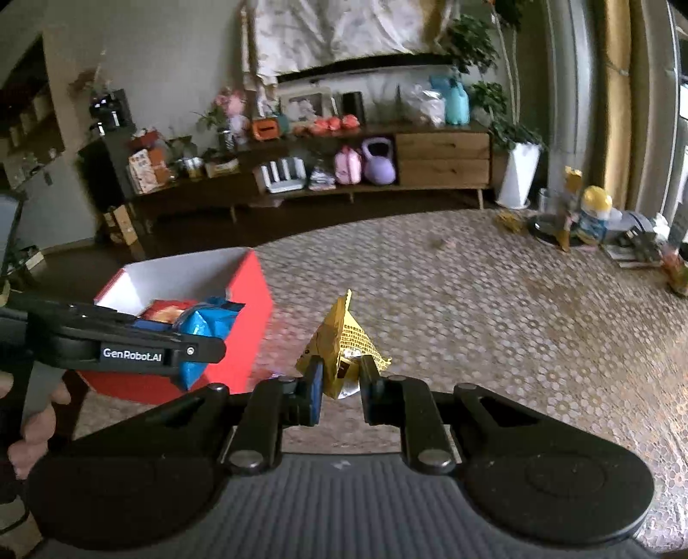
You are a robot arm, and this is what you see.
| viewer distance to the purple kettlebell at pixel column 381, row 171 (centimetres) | 168 |
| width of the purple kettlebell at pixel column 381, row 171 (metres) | 0.14 |
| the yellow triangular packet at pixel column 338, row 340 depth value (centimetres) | 14 |
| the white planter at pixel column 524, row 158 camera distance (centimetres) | 144 |
